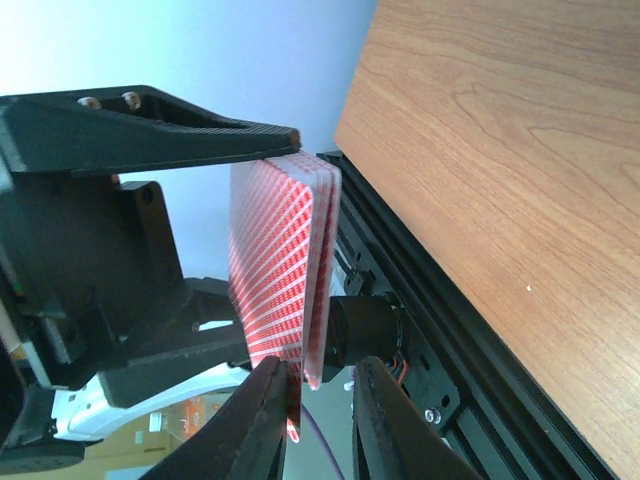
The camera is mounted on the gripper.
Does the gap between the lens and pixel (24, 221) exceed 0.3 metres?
Nope.
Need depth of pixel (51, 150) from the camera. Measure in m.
About 0.106 metres from the camera.
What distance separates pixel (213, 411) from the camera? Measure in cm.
The camera is 66.6 centimetres from pixel (213, 411).
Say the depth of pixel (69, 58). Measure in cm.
I'd say 42.6 centimetres.
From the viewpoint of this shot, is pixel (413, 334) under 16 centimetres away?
Nope.
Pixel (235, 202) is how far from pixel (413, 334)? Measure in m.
It comes to 0.238 metres.
